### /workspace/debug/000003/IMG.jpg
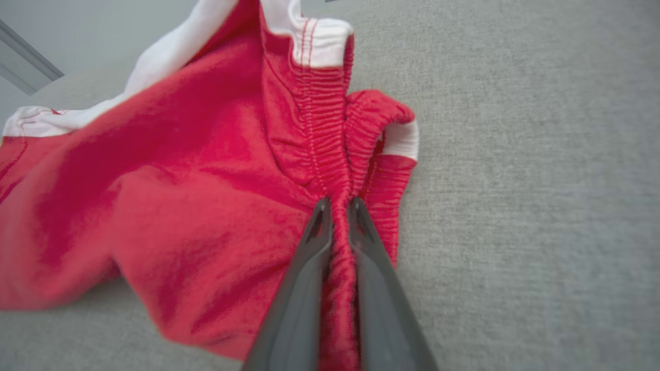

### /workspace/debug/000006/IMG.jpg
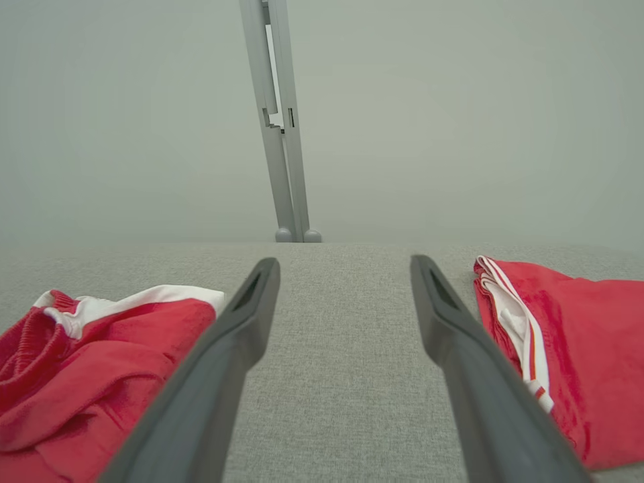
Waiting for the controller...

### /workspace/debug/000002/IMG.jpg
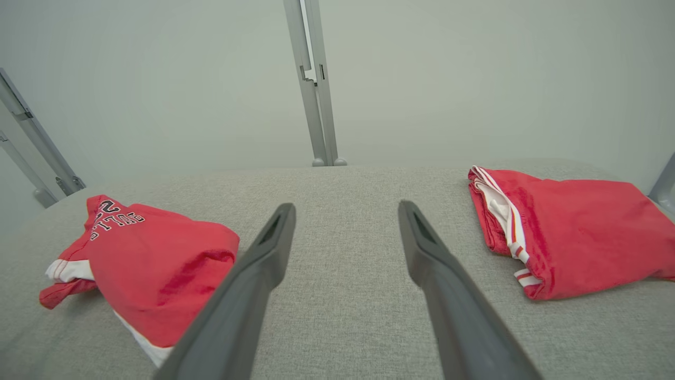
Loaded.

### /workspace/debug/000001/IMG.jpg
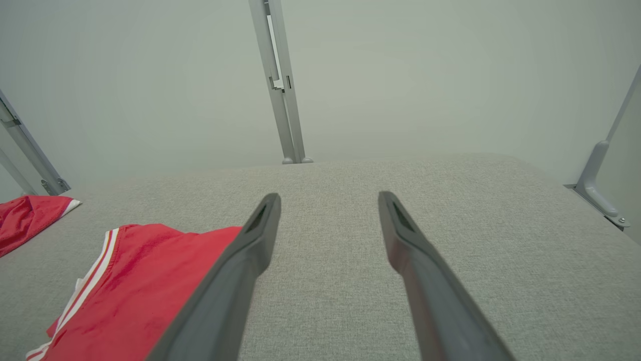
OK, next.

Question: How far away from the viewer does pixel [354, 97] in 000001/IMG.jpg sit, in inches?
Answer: 28.2

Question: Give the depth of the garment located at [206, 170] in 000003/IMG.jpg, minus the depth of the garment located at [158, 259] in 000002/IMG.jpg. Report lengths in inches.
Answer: -4.1

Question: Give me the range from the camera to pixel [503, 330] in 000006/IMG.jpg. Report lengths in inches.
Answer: 10.3

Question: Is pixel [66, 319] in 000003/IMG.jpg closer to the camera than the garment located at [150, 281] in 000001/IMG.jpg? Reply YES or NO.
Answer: YES.

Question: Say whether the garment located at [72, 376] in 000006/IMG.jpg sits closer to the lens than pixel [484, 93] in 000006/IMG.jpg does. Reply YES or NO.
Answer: YES.

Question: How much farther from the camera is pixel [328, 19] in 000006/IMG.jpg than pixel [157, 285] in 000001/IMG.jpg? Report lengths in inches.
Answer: 11.3

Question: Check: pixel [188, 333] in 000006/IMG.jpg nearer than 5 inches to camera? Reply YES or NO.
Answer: NO.

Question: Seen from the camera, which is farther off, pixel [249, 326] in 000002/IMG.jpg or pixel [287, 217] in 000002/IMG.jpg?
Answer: pixel [287, 217] in 000002/IMG.jpg

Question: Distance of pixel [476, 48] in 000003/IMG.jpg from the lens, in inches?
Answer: 5.3

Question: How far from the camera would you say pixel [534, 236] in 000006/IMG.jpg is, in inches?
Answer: 26.6

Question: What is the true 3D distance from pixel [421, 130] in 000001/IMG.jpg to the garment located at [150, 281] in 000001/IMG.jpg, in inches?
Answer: 29.1

